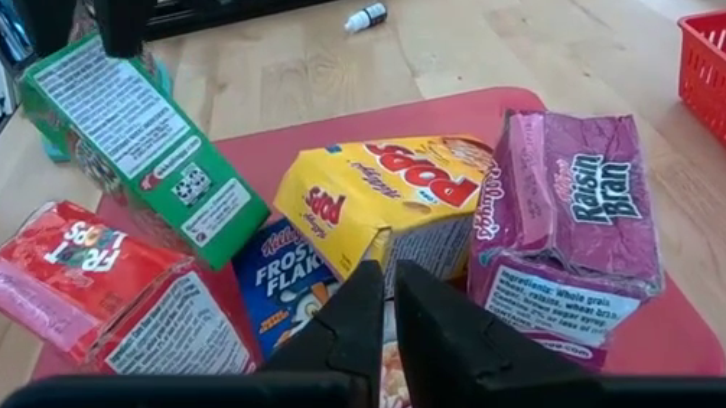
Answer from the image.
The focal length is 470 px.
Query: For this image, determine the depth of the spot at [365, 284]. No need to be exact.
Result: Approximately 9 cm
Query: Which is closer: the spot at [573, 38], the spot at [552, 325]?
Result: The spot at [552, 325]
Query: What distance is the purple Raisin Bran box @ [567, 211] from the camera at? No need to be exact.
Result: Approximately 14 cm
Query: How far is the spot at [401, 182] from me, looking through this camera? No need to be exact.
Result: Approximately 21 cm
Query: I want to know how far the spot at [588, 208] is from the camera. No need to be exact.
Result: Approximately 14 cm
